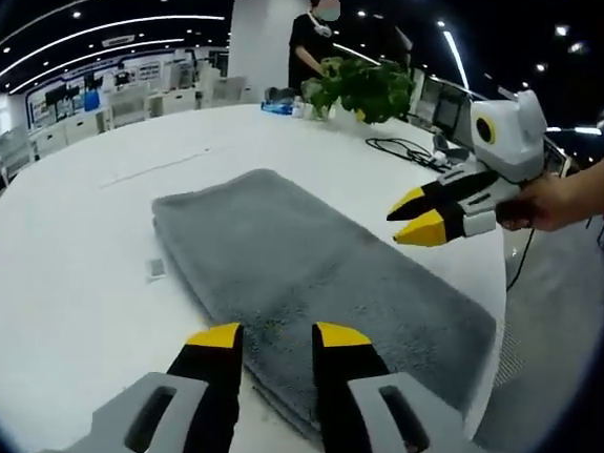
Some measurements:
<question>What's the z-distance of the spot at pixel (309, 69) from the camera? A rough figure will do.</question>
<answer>around 1.3 m</answer>
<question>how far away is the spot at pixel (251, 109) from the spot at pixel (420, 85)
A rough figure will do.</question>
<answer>around 6.0 m</answer>
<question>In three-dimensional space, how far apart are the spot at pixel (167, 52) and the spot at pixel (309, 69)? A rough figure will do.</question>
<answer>around 5.6 m</answer>
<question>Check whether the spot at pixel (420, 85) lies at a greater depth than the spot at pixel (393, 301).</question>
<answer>yes</answer>
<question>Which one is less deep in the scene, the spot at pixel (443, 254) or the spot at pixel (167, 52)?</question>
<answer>the spot at pixel (443, 254)</answer>
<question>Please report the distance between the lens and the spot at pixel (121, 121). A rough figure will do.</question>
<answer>around 1.6 m</answer>
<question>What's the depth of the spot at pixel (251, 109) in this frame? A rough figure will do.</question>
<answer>around 0.9 m</answer>
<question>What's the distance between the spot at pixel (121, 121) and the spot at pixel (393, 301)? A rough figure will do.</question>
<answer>around 2.8 m</answer>
